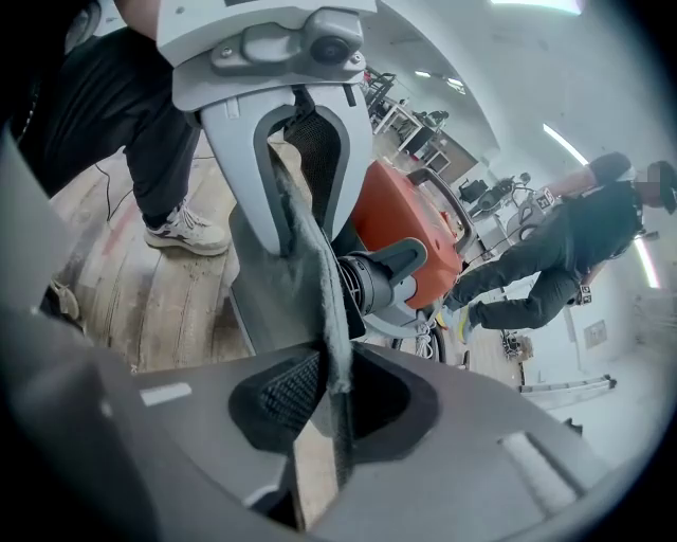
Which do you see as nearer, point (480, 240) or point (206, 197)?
point (206, 197)

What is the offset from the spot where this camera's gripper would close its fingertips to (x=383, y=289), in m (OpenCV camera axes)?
(0.045, -0.032, 0.026)

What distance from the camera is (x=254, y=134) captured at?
6.2 centimetres

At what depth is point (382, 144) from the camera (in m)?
2.339

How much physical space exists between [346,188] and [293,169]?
2.858 feet

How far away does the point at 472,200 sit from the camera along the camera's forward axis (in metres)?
3.658

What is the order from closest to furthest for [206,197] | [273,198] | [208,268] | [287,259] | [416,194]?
[273,198] → [287,259] → [416,194] → [208,268] → [206,197]

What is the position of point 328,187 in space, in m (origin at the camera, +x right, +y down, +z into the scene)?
(-0.007, -0.051, 0.101)

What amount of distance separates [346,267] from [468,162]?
641.4cm

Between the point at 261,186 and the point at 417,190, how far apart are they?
0.228m

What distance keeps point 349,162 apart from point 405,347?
2.380 feet

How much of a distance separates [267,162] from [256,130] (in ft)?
0.058

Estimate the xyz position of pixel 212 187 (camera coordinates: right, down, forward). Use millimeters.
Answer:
(-494, -298, 489)

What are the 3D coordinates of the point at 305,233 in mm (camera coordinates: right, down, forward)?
(-22, -20, 99)

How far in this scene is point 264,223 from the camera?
9.0 centimetres

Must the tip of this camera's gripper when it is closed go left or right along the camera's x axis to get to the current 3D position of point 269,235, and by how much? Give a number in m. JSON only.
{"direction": "left", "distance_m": 0.038}

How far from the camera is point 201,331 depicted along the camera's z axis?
1.014ft

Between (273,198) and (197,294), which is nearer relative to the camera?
(273,198)

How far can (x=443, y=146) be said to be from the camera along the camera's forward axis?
4260mm

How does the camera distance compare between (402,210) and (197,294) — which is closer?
(402,210)

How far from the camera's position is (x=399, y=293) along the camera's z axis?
0.150 metres

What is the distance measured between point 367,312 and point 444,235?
14.4 centimetres

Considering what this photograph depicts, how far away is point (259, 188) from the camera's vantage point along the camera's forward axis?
7.6 centimetres

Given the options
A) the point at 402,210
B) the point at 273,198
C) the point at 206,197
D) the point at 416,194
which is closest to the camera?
the point at 273,198

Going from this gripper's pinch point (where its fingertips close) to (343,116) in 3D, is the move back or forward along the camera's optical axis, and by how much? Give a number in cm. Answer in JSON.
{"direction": "back", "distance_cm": 3.2}

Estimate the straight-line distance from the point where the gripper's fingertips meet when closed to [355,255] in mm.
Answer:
75

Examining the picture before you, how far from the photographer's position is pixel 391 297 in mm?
142
